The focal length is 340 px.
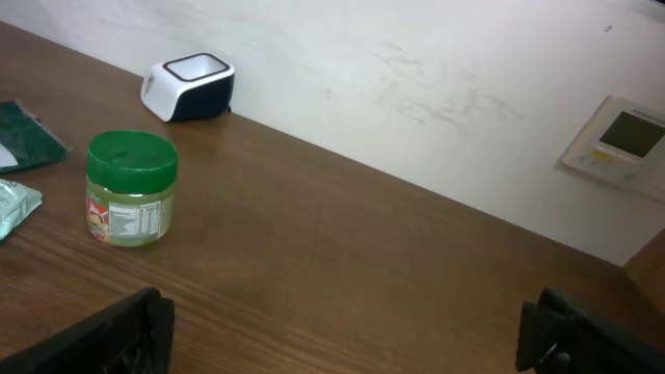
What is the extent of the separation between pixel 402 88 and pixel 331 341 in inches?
16.90

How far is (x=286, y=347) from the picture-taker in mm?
268

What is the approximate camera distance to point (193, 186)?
403 mm

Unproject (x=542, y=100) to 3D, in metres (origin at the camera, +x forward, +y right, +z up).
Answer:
(0.549, 0.350, 0.141)

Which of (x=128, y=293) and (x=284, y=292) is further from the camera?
(x=284, y=292)

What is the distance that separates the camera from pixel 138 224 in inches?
11.11

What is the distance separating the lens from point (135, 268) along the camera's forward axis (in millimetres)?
281

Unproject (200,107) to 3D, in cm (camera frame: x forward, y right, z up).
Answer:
(53.3, -20.5, 12.4)

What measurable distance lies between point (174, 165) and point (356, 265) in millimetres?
220

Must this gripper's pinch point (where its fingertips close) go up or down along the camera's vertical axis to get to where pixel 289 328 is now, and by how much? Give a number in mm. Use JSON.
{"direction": "down", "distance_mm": 86}

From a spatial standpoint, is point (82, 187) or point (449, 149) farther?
point (449, 149)

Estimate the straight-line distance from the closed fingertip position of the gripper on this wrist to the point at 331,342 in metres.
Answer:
0.216

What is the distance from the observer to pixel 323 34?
55.3 cm

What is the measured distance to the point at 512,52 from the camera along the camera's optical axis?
52.5cm

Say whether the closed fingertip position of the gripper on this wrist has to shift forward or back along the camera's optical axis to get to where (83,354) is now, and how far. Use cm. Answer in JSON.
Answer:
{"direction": "back", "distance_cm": 3.3}

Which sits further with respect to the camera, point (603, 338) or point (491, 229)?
point (491, 229)

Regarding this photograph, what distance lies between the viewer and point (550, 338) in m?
0.080

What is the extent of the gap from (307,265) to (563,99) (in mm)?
500

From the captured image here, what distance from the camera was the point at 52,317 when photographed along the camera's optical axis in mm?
227

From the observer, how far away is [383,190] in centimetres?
57.3

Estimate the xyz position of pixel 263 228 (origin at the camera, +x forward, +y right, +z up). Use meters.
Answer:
(0.384, -0.075, -0.048)

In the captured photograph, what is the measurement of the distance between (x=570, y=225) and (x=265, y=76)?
2.089ft

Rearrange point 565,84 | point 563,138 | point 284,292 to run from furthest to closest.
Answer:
point 563,138
point 565,84
point 284,292

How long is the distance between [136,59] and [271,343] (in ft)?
1.923

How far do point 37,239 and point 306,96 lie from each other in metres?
0.433

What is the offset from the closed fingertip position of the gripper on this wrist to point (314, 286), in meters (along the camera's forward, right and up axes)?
(0.240, -0.015, -0.065)

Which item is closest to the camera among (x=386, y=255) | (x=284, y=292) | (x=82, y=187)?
(x=284, y=292)
